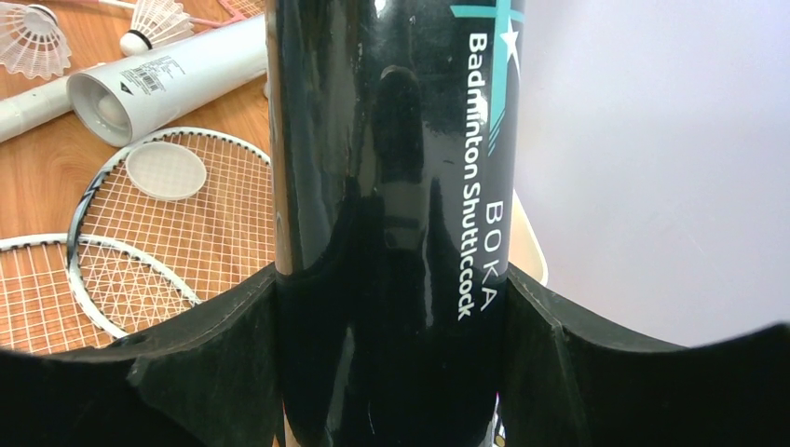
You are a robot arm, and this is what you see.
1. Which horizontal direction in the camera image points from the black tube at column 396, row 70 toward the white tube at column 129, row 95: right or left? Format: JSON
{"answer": "left"}
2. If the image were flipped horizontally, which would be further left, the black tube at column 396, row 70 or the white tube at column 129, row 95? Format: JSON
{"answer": "the black tube"}
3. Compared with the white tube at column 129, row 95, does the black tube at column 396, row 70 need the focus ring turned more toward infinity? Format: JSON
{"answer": "no"}
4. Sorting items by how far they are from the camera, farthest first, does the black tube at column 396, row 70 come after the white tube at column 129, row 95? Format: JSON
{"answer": "yes"}
